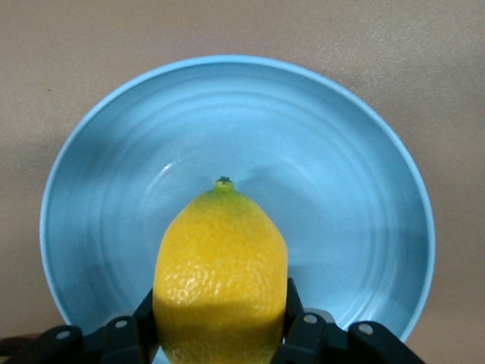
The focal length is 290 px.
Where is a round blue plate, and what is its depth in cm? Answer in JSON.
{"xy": [107, 151], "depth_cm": 15.0}
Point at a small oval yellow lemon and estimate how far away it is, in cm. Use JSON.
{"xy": [219, 280], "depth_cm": 10.7}
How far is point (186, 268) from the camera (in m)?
0.110
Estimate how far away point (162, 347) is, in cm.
11.5
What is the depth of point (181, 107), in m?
0.146
